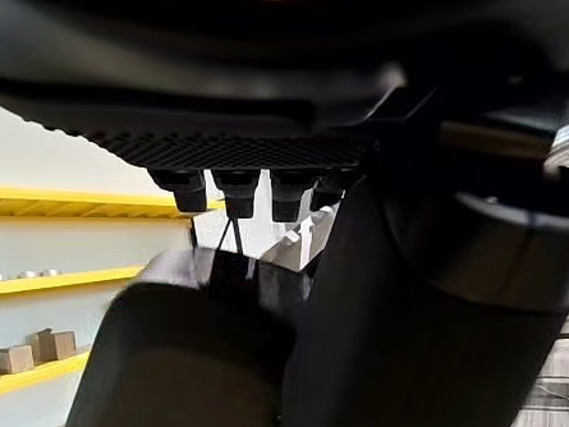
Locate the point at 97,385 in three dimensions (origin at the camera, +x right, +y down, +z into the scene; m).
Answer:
(-0.060, 0.055, 0.121)

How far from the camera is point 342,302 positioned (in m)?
0.07

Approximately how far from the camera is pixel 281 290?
0.441ft

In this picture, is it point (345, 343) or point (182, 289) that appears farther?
point (182, 289)

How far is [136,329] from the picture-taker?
0.386 ft

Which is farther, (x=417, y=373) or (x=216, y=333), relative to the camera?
(x=216, y=333)

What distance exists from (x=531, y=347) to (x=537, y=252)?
1.8 centimetres

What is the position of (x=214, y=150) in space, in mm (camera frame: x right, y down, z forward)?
(-14, -12, 79)

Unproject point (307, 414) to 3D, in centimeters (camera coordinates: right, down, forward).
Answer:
(0.5, 3.9, 7.5)

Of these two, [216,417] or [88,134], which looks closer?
[88,134]

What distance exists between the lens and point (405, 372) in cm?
6.2

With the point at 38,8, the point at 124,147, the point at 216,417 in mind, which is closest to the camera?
the point at 38,8

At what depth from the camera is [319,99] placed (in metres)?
0.06

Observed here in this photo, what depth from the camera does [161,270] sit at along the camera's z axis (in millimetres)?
133

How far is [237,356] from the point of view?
0.11 metres

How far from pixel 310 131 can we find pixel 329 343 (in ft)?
0.13

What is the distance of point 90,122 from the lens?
0.07 metres

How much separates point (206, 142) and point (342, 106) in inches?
1.04

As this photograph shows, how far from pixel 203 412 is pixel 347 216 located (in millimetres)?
81

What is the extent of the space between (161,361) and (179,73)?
0.09 meters

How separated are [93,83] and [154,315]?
78 millimetres

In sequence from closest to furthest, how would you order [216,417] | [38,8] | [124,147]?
[38,8] < [124,147] < [216,417]

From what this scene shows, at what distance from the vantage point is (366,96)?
2.43 inches
